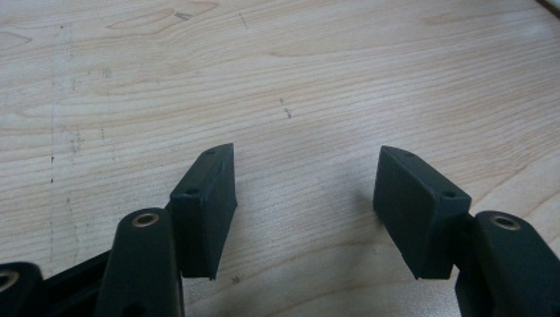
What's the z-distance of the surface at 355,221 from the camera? roughly 10.6 cm
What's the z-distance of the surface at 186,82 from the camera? roughly 13.7 cm
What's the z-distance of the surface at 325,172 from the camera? roughly 11.6 cm
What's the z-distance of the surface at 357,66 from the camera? roughly 14.3 cm
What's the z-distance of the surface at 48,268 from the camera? roughly 9.6 cm
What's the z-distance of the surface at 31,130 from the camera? roughly 12.3 cm
